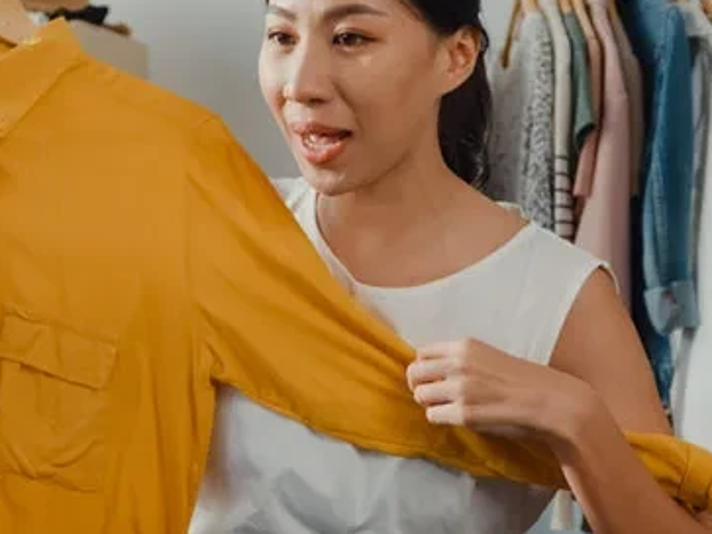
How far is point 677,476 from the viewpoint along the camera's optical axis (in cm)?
134

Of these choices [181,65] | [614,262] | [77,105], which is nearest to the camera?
[77,105]

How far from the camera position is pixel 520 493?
150 centimetres

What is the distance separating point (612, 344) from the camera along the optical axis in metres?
1.51

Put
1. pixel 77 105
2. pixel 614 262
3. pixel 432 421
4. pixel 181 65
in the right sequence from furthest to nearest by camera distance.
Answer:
pixel 181 65 → pixel 614 262 → pixel 77 105 → pixel 432 421

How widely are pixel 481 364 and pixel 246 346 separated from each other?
0.29 m

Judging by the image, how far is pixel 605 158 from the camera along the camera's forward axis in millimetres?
2667

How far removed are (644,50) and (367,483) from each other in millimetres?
1581

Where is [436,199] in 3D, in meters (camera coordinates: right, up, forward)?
(0.09, 0.08, 1.62)

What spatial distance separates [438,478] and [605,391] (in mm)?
197

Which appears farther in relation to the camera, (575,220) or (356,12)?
(575,220)

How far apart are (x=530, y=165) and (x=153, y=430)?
4.54 ft

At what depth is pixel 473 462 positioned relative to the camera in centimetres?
139

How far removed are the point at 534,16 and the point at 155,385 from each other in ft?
5.01

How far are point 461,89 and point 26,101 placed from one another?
1.82ft

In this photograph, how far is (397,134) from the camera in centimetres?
155

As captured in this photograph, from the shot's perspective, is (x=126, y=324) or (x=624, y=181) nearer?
(x=126, y=324)

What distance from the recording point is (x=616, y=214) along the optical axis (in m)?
2.66

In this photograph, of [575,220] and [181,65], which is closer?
[575,220]

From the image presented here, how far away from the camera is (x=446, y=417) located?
129 centimetres

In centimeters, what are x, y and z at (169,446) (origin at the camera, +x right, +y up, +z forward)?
(-20, -20, 151)

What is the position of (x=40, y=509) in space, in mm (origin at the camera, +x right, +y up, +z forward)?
(-347, -268, 1508)

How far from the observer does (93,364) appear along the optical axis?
150cm
